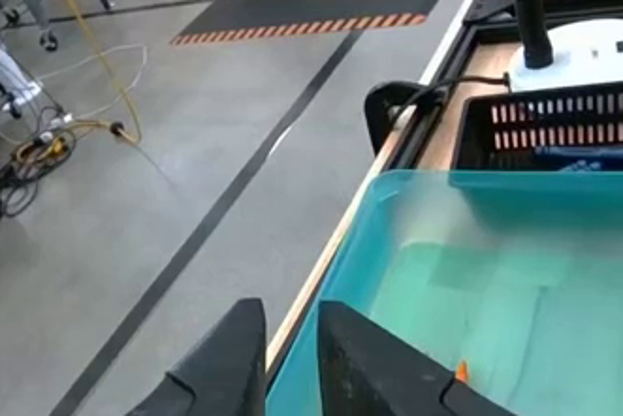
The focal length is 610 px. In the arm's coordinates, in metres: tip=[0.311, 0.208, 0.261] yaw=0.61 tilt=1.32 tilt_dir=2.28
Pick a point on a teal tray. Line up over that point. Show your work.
Teal tray: at (501, 264)
Spot straight below the gripper: below the image
Offset right in the image ≈ 0.092 m
Offset up in the image ≈ 0.257 m
Image right, in the arm's axes = (cos(yaw), sin(yaw)) = (cos(0.61), sin(0.61)) = (0.820, 0.573)
Image up, in the arm's axes = (-sin(yaw), cos(yaw)) = (-0.573, 0.820)
Move = offset right × image right + offset up × image up = 0.092 × (0.820, 0.573) + 0.257 × (-0.573, 0.820) = (-0.072, 0.263) m
New position = tip + move = (0.311, 0.208) + (-0.072, 0.263) = (0.239, 0.471) m
Distance to move = √((-0.072)² + 0.263²) = 0.273 m
Lined up to begin with (within 0.02 m)? 0.273 ≥ 0.02, so no
